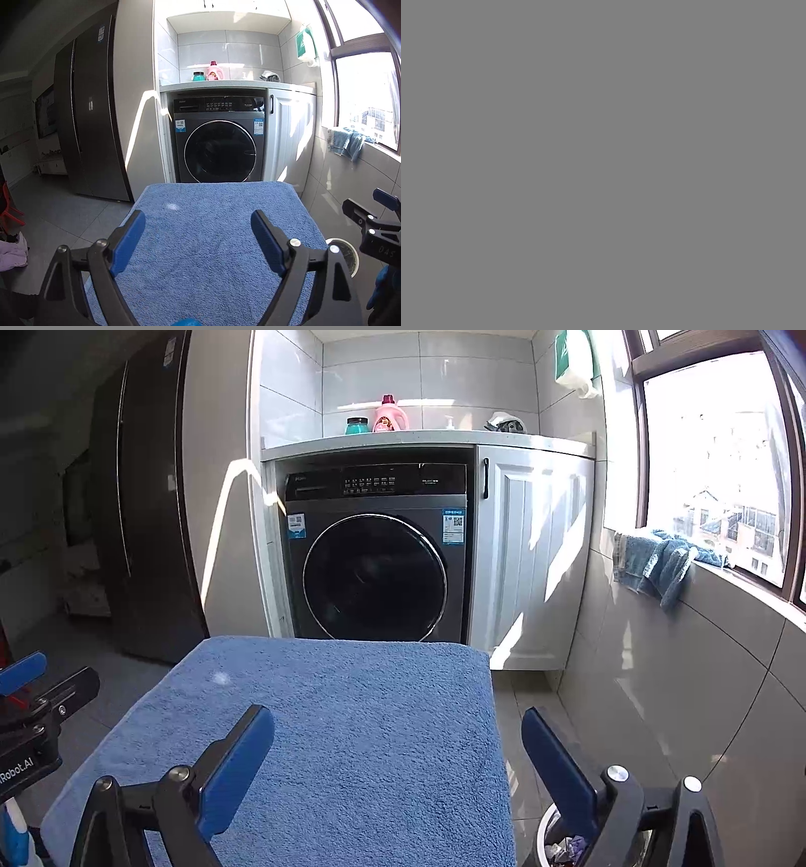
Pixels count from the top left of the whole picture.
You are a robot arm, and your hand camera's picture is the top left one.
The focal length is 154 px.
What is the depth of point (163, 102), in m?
0.96
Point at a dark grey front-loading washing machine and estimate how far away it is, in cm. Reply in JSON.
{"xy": [218, 140], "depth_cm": 96.5}
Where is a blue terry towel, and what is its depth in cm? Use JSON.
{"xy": [213, 238], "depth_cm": 36.1}
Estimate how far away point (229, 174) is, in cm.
104.3
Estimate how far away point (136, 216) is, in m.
0.10
